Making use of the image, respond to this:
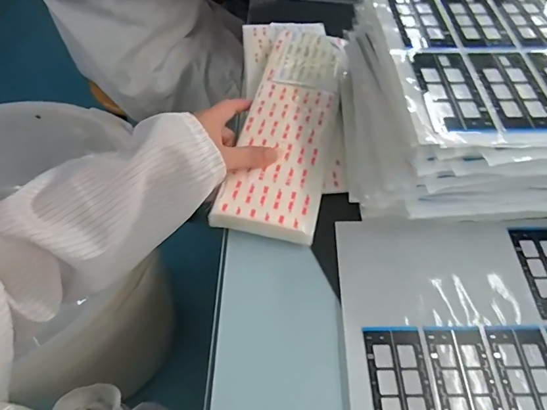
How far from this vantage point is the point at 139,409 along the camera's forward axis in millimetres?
467

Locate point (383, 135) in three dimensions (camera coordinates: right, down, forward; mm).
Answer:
(94, -59, 345)

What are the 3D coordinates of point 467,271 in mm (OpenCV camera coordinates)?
(177, 60, 368)

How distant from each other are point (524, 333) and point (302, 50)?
37.2cm

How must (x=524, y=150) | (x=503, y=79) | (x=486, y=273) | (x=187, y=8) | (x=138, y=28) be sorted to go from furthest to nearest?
(x=187, y=8) → (x=138, y=28) → (x=486, y=273) → (x=503, y=79) → (x=524, y=150)

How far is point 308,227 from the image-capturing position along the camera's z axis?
363 millimetres

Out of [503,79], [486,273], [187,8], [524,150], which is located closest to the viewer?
[524,150]

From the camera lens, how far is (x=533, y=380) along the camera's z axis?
312 millimetres

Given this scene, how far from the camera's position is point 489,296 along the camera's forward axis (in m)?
0.35

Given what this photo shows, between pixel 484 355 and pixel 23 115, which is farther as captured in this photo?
pixel 23 115

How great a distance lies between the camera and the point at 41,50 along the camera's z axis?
1.79 m

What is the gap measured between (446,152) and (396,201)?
0.07m

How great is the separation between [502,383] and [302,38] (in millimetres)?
416

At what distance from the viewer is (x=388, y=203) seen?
0.35 metres

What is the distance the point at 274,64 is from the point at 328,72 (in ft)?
0.21

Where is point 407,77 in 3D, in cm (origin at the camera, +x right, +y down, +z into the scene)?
(10.6, -10.0, 31.8)

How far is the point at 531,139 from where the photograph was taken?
28.4 centimetres

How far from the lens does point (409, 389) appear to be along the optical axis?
30.7 cm

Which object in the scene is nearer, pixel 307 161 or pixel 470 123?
pixel 470 123

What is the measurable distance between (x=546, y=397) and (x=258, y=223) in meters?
0.26

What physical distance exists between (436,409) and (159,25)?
2.552 ft

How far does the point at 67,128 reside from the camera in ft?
2.55

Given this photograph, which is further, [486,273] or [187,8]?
[187,8]
